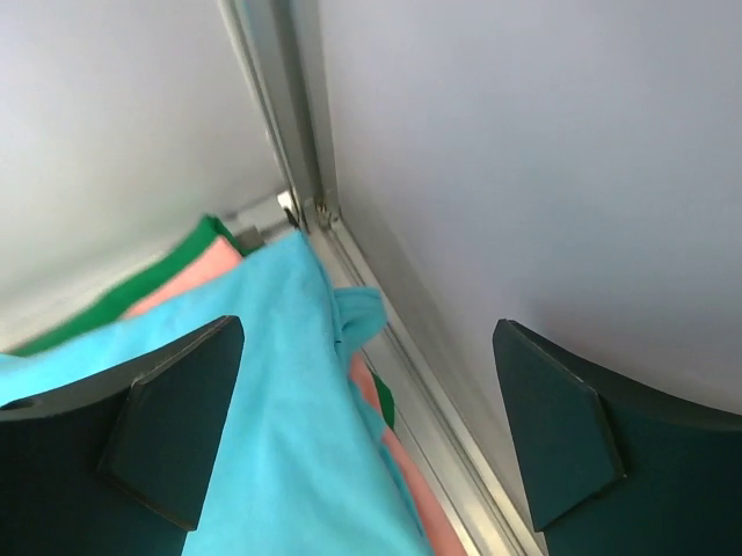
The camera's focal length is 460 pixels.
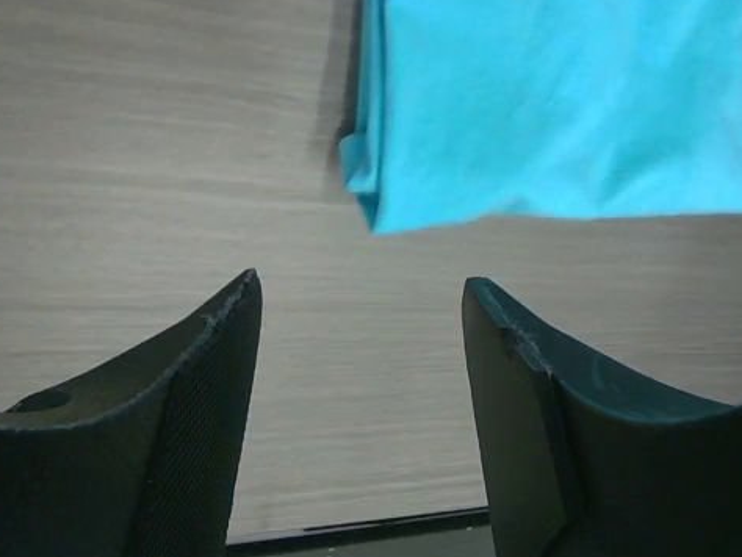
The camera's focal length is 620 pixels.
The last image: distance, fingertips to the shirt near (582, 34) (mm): 219
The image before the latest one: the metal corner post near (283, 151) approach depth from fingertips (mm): 139
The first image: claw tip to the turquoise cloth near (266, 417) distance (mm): 101
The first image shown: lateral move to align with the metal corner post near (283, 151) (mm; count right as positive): -49
